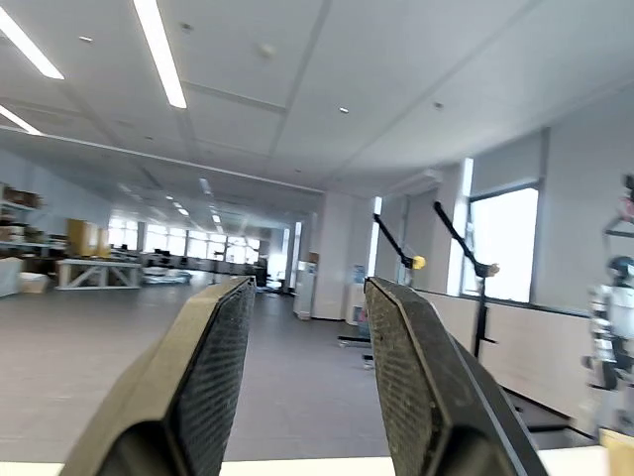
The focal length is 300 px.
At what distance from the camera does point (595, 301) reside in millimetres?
1584

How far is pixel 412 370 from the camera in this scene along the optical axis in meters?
0.064

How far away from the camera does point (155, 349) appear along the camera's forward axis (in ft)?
0.208

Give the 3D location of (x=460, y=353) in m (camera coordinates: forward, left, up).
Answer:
(0.063, -0.030, -0.020)

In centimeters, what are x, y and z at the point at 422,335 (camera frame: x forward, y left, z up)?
(6.5, -2.3, -1.6)

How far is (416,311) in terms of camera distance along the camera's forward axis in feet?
0.232

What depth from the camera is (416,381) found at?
63mm

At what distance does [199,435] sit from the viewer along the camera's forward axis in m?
0.065

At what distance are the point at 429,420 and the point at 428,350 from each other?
1.4 cm

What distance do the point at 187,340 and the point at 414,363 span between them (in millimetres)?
48

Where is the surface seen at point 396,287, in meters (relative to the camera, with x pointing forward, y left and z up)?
(0.082, -0.022, -0.008)

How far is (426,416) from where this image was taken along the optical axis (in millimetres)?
62

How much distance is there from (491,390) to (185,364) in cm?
6.2

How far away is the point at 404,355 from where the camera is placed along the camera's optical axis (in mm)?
67

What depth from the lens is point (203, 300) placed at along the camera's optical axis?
7.4 centimetres
